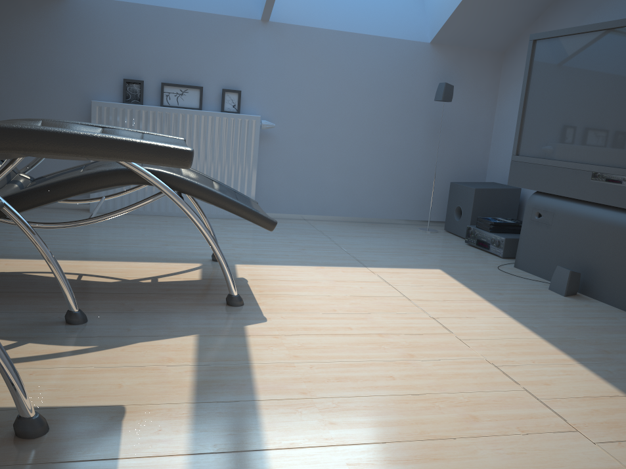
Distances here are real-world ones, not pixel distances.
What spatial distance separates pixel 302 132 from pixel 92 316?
9.14ft

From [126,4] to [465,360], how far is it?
3.47 m

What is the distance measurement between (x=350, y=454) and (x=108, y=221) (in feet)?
10.0

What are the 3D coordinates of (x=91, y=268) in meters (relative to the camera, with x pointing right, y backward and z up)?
(-1.06, -2.80, -0.17)

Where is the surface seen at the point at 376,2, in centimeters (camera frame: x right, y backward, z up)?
(51, -473, 188)

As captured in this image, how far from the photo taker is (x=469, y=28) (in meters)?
4.57

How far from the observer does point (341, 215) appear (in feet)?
15.9

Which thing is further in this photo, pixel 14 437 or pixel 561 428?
pixel 561 428

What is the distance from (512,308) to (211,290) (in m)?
1.42

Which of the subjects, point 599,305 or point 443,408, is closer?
point 443,408

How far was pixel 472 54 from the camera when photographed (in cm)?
484

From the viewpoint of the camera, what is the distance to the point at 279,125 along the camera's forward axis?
15.0 ft

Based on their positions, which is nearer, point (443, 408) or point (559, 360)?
point (443, 408)

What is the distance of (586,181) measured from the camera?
10.5 feet

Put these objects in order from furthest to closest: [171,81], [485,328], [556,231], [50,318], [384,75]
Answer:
[384,75] > [171,81] > [556,231] > [485,328] > [50,318]

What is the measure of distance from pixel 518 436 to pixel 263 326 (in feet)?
3.33

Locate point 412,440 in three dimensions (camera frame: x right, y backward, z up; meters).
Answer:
(0.26, -1.50, -0.53)

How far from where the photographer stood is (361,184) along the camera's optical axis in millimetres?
4833

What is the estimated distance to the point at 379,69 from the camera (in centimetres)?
467

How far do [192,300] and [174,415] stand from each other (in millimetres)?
974

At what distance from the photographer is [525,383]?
75.5 inches

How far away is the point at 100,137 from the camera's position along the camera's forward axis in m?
1.35

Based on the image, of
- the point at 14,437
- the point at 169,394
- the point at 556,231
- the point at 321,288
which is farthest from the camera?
the point at 556,231
